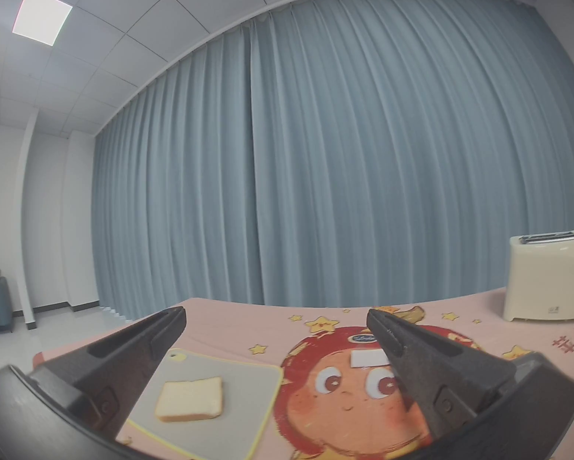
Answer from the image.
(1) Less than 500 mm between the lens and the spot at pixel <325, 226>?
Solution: no
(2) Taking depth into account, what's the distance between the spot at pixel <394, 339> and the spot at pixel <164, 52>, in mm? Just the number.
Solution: 2576
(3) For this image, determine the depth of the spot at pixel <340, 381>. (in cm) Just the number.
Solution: 25.5
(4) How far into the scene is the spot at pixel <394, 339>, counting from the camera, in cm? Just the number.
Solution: 7.6
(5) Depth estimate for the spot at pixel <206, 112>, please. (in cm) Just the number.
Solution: 128.6
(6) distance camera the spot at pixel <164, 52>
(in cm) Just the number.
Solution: 127.4
